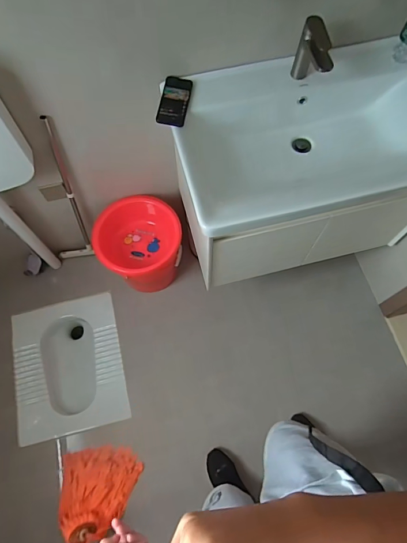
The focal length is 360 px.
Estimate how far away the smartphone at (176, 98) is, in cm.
98.4
